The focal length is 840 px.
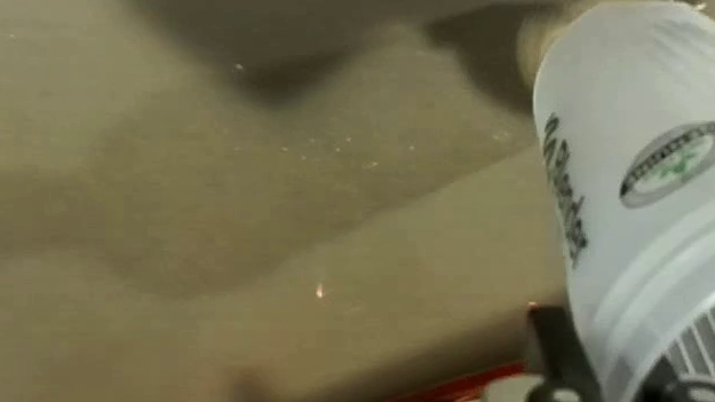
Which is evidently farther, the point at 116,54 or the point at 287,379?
the point at 287,379

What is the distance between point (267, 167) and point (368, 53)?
0.236 ft

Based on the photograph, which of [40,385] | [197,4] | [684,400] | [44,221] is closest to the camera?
[684,400]

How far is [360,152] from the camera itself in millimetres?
381

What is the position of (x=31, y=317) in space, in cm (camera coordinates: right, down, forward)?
(-16.0, 5.9, 43.0)

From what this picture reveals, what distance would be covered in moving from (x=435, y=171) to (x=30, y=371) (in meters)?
0.243

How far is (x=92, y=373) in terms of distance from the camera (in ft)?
1.516

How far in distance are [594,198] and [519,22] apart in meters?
0.191

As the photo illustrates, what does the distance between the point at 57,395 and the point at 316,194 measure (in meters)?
0.199

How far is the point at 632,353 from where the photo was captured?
5.47 inches

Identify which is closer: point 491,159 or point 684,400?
point 684,400

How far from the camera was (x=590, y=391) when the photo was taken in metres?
0.129

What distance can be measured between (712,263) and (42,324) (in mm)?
375

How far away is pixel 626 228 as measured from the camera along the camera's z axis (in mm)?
153

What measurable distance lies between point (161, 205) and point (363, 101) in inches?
4.10

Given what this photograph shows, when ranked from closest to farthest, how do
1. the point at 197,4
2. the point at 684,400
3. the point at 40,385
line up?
1. the point at 684,400
2. the point at 197,4
3. the point at 40,385

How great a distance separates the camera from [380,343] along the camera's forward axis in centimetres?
47.1

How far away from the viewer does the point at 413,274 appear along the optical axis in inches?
17.14

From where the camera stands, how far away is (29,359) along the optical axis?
450 millimetres

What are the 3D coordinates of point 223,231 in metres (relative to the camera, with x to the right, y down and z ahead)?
(-0.062, 0.015, 0.404)

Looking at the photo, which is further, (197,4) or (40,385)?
(40,385)

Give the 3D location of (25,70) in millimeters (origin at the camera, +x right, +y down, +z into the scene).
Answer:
(-125, -49, 342)

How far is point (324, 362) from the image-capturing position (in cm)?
47.6
